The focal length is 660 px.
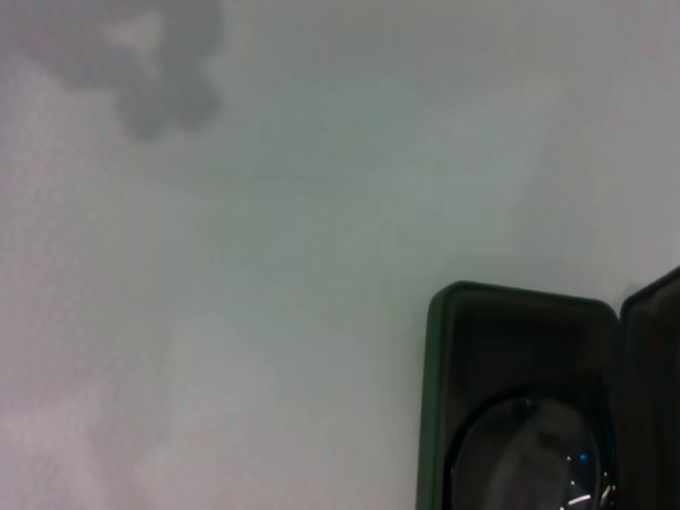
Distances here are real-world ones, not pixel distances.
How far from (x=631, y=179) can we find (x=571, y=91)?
0.148ft

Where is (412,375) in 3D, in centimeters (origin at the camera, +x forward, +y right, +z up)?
(24.4, 2.7, -4.4)

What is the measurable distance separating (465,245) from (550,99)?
7.8cm

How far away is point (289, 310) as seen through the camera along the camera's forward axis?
0.791 feet

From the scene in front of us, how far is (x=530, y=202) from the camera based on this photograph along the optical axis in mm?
271

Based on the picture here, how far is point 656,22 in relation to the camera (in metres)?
0.304

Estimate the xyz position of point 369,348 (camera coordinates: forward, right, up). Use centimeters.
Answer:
(24.4, 1.1, -3.5)

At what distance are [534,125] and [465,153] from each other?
0.113ft

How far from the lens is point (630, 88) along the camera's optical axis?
29.3 centimetres

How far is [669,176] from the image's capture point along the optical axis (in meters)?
0.286

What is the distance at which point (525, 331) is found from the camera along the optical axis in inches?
9.57

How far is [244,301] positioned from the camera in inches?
9.39

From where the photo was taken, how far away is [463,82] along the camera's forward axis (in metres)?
0.279

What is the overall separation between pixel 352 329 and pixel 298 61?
10.9 cm

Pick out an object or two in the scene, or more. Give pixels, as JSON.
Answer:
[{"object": "case", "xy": [437, 408]}, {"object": "glasses", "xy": [534, 469]}]
